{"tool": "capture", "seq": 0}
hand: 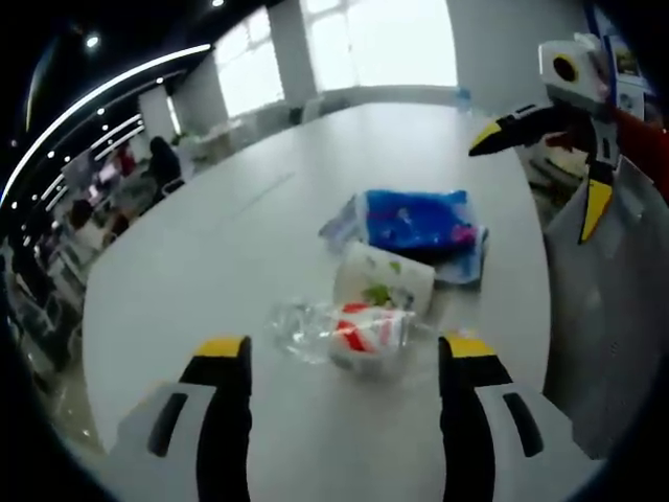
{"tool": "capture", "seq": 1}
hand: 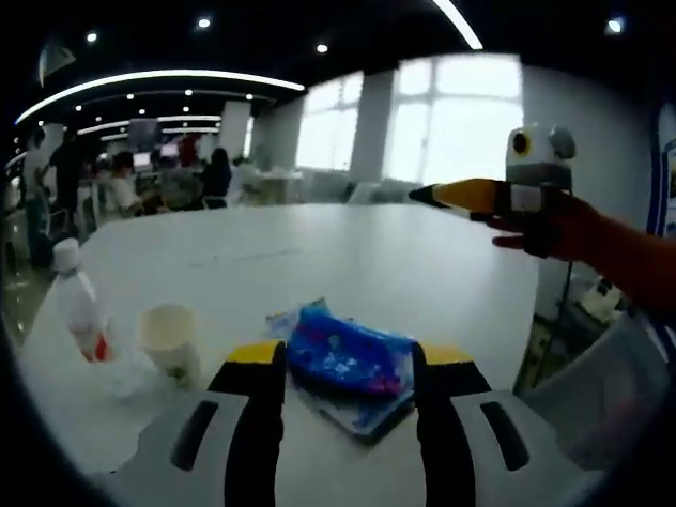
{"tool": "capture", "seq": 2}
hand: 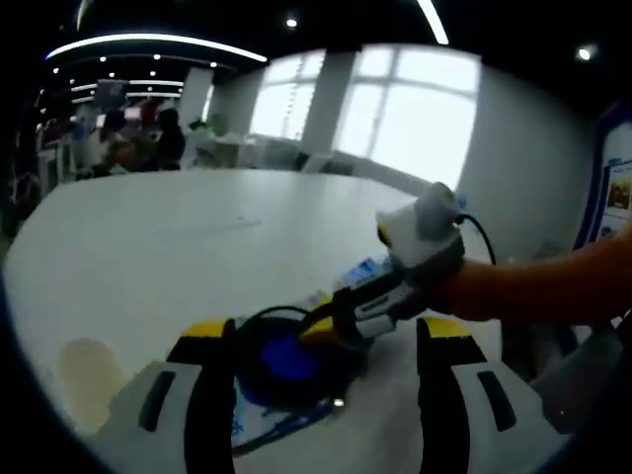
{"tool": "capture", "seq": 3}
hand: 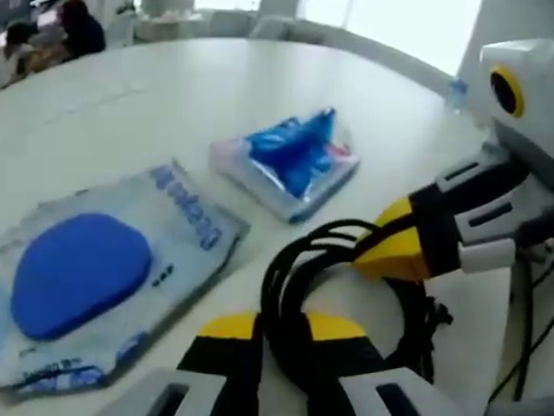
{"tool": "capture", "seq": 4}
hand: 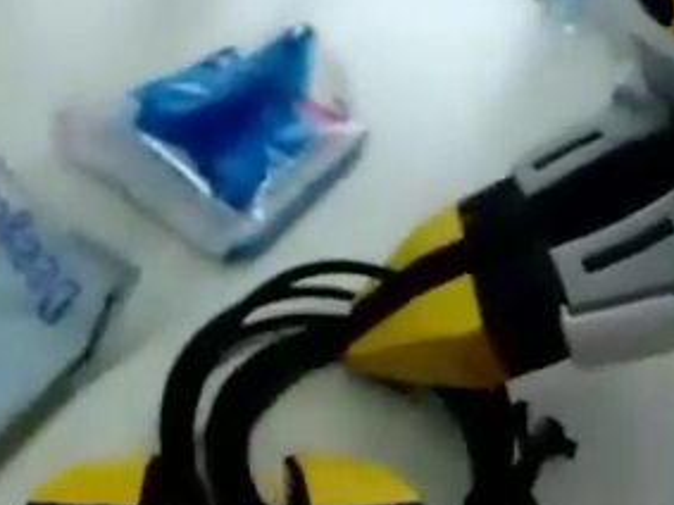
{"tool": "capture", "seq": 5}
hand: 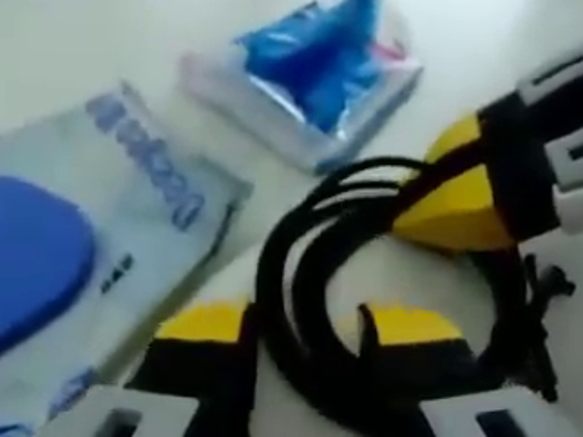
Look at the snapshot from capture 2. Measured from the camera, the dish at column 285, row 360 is 169 millimetres away.
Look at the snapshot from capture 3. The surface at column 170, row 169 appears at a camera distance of 175 millimetres.
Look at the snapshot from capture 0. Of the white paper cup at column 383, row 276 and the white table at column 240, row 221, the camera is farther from the white table.
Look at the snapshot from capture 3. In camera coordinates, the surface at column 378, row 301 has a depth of 147 millimetres.
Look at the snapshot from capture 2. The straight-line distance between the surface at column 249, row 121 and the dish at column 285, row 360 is 4786 millimetres.
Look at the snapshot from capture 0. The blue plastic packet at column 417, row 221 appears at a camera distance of 247 millimetres.
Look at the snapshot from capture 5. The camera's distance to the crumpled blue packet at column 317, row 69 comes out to 195 millimetres.
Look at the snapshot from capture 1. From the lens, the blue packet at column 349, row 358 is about 221 millimetres away.
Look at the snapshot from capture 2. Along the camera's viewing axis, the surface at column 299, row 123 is 3095 millimetres out.
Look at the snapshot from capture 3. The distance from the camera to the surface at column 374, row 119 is 409 millimetres.
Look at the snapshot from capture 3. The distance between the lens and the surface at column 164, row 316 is 112 millimetres.
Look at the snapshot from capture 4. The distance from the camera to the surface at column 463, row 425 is 158 millimetres.
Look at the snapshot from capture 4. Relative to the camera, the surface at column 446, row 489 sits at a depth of 143 millimetres.
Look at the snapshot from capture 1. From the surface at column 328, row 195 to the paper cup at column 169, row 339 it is 2636 millimetres.
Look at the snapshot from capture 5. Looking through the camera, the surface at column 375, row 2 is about 219 millimetres away.
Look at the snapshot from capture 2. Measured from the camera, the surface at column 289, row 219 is 535 millimetres away.
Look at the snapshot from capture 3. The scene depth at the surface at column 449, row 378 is 106 millimetres.
